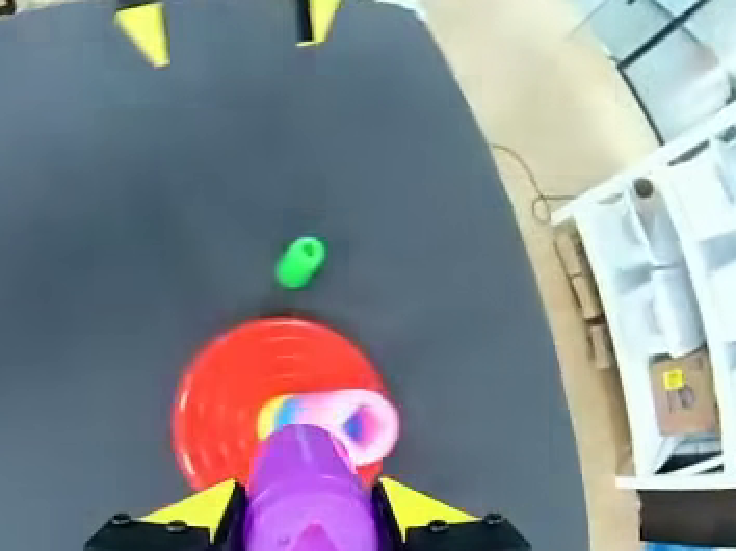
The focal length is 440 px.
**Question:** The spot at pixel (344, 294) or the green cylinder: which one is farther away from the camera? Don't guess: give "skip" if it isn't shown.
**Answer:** the spot at pixel (344, 294)

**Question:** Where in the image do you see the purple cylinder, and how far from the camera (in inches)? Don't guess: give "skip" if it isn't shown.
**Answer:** (310, 516), 3.0 inches

